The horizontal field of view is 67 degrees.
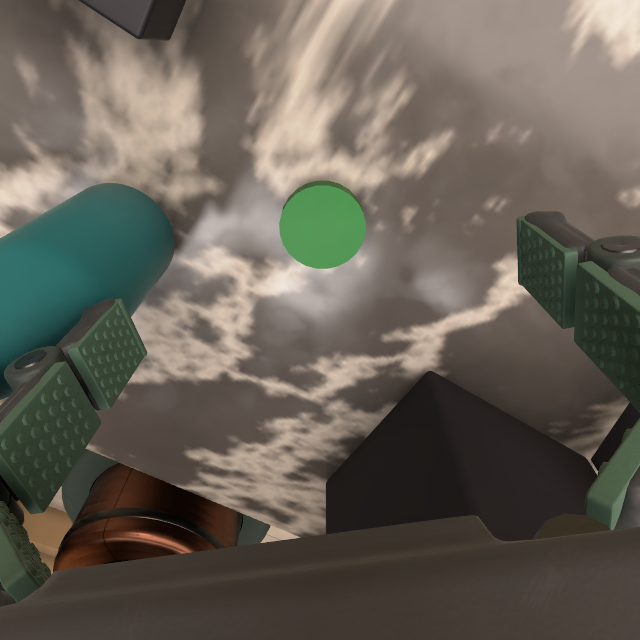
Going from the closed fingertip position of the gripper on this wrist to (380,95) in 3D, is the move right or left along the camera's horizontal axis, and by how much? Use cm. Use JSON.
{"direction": "right", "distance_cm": 2.9}

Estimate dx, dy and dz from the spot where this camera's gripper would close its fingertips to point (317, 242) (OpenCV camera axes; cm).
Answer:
(0.0, -2.9, 7.7)

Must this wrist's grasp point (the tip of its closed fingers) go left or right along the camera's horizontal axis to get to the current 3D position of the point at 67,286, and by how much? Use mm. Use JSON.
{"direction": "left", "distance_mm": 86}

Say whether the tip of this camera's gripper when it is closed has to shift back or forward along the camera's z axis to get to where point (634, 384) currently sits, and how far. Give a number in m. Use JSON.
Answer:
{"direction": "back", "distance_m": 0.065}

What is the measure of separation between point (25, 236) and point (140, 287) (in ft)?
0.159

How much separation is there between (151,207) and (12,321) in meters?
0.104

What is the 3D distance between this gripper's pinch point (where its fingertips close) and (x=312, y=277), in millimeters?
98

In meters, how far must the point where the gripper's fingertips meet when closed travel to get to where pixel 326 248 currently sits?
0.083

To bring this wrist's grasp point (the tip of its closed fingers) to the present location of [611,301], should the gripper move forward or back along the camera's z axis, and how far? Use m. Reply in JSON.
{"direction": "back", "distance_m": 0.064}

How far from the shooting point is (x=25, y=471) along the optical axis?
0.379ft

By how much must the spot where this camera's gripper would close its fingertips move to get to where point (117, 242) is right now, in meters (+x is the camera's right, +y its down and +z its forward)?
(-0.082, -0.021, 0.027)

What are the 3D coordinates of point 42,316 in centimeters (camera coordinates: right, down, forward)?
(-9.0, -0.1, 15.6)

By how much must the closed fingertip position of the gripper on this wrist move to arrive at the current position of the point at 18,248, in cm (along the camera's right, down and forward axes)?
(-10.2, -1.4, -0.6)

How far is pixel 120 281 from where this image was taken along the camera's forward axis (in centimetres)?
18.9

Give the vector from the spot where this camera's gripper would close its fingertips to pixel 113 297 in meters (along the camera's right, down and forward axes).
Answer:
(-0.078, 0.002, 0.012)

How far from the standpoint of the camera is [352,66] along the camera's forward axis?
0.216 meters

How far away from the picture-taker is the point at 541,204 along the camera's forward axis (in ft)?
0.806

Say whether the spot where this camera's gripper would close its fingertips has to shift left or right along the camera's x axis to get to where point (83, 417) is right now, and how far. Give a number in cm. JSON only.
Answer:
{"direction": "left", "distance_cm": 6.8}

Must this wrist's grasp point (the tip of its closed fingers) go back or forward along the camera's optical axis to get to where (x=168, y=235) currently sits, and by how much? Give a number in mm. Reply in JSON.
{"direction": "forward", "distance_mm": 73}

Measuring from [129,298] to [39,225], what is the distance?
4.2 centimetres
